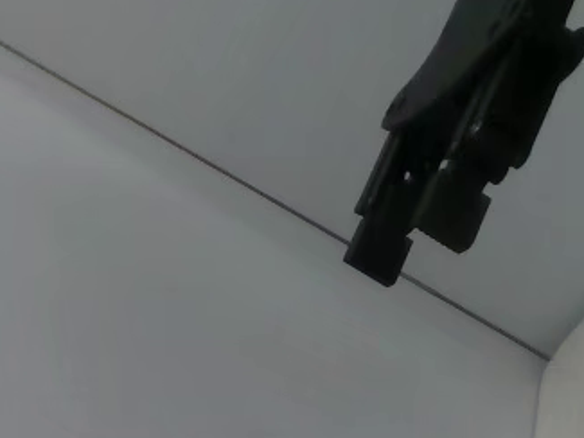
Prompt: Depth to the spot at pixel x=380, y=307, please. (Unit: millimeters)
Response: 803 millimeters or so.

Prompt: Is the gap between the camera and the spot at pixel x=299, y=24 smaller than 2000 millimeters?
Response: yes

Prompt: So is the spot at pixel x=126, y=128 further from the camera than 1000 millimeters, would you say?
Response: no

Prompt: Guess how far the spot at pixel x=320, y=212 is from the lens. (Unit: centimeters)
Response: It's about 85.5 centimeters away.

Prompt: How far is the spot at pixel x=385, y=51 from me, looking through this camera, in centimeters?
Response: Around 79.6 centimeters.

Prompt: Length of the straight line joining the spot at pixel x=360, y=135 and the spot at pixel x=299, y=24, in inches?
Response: ~3.8 inches

